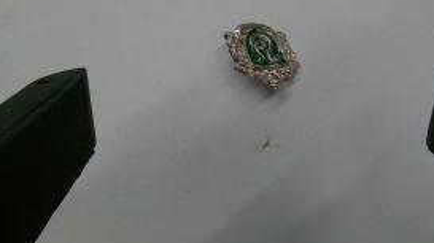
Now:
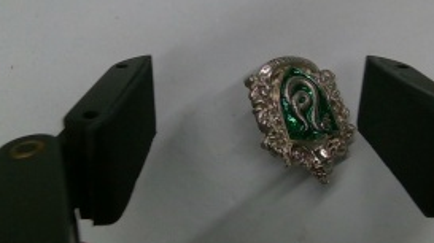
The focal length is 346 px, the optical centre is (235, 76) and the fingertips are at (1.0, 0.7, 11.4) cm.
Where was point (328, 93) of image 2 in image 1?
[280, 43]
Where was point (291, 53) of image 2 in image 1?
[255, 21]
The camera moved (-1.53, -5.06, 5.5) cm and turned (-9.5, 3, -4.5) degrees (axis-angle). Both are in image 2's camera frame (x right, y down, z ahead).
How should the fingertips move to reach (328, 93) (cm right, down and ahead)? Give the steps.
Same point in image 1: (280, 43)
Lens distortion: small
Corrected for the turn = (280, 43) rotated by (9.5, -3, 4.5) degrees = (268, -13)
Shift in y = -13 − 93 = -106 px
Pixels from centre = -13 − 76 = -89 px
Depth = (focal length × move down − pixels from centre × move ahead) / shift = (346 × (-5.06) − (-89) × 5.5) / (-106) = (-1750.76 − (-489.5)) / (-106) = -1261.26 / (-106) = 11.9 cm
Right of the camera = (x − centre x) × depth / focal length = (328 − 235) × 11.9 / 346 = 3.2 cm
Down from the camera = (y − centre y) × depth / focal length = (93 − 76) × 11.9 / 346 = 0.6 cm
Offset = (right, down, depth) − fingertips = (3.2, 0.6, 11.9) − (1.0, 0.7, 11.4) = (2.2, -0.1, 0.5) cm
Would the fingertips close on that exact spot? maybe
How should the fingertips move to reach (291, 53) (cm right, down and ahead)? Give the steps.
Same point in image 1: (255, 21)
Lens distortion: small
Corrected for the turn = (255, 21) rotated by (9.5, -3, 4.5) degrees = (244, -39)
Shift in y = -39 − 53 = -92 px
Pixels from centre = -39 − 76 = -115 px
Depth = (focal length × move down − pixels from centre × move ahead) / shift = (346 × (-5.06) − (-115) × 5.5) / (-92) = (-1750.76 − (-632.5)) / (-92) = -1118.26 / (-92) = 12.2 cm
Right of the camera = (x − centre x) × depth / focal length = (291 − 235) × 12.2 / 346 = 2.0 cm
Down from the camera = (y − centre y) × depth / focal length = (53 − 76) × 12.2 / 346 = -0.8 cm
Offset = (right, down, depth) − fingertips = (2.0, -0.8, 12.2) − (1.0, 0.7, 11.4) = (1.0, -1.5, 0.8) cm
Would the fingertips close on that exact spot? maybe
